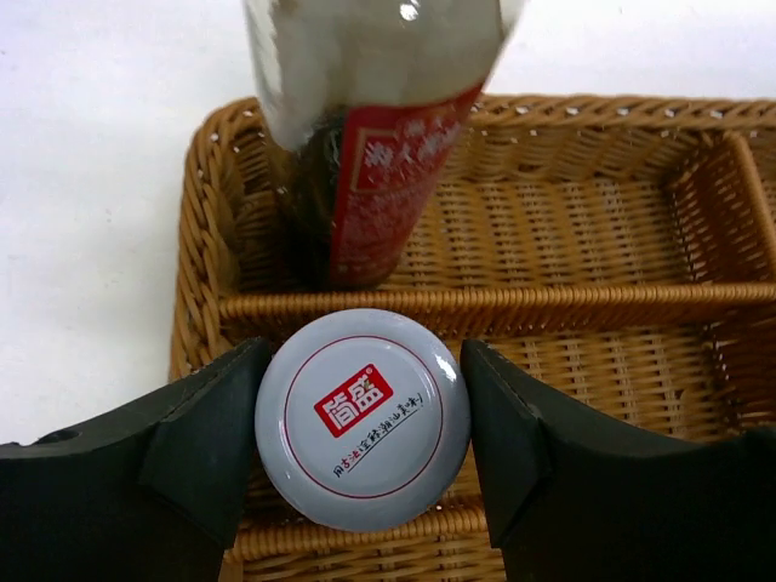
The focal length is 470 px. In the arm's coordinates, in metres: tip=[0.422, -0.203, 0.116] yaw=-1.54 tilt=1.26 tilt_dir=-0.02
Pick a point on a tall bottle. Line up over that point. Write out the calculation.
Tall bottle: pixel (365, 146)
Where the gripper would land: (364, 350)
Gap right in the picture ≈ -0.005 m
Gap up in the picture ≈ 0.037 m
Picture right, in the arm's axes = (cos(yaw), sin(yaw)) = (cos(-1.54), sin(-1.54)) = (0.031, -1.000)
Picture up, in the arm's axes = (-sin(yaw), cos(yaw)) = (1.000, 0.031)
Move = gap right × picture right + gap up × picture up = -0.005 × (0.031, -1.000) + 0.037 × (1.000, 0.031) = (0.037, 0.006) m
New position = tip + move = (0.422, -0.203) + (0.037, 0.006) = (0.459, -0.197) m
Length of the move = √(0.037² + 0.006²) = 0.037 m
Lined up already (within 0.02 m)? 0.037 ≥ 0.02, so no
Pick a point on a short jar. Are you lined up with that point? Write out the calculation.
Short jar: pixel (361, 414)
Where the gripper would land: (364, 350)
Gap right in the picture ≈ -0.003 m
Gap up in the picture ≈ -0.023 m
Picture right, in the arm's axes = (cos(yaw), sin(yaw)) = (cos(-1.54), sin(-1.54)) = (0.031, -1.000)
Picture up, in the arm's axes = (-sin(yaw), cos(yaw)) = (1.000, 0.031)
Move = gap right × picture right + gap up × picture up = -0.003 × (0.031, -1.000) + (-0.023) × (1.000, 0.031) = (-0.023, 0.002) m
New position = tip + move = (0.422, -0.203) + (-0.023, 0.002) = (0.399, -0.201) m
Length of the move = √((-0.023)² + 0.002²) = 0.023 m
Lined up (within 0.02 m)? 0.023 ≥ 0.02, so no
